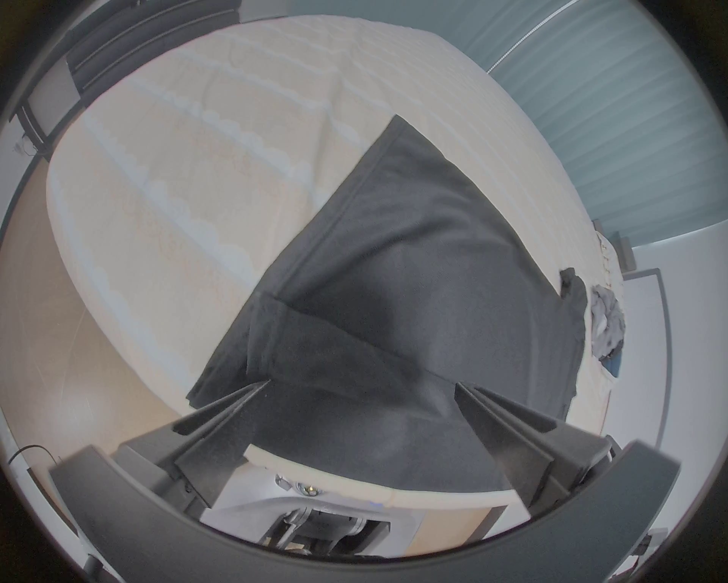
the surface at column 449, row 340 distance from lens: 15 cm
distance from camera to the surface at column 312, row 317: 11 cm
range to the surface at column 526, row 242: 24 cm
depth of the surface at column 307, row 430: 10 cm
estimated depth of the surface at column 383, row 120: 17 cm
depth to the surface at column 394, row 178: 15 cm
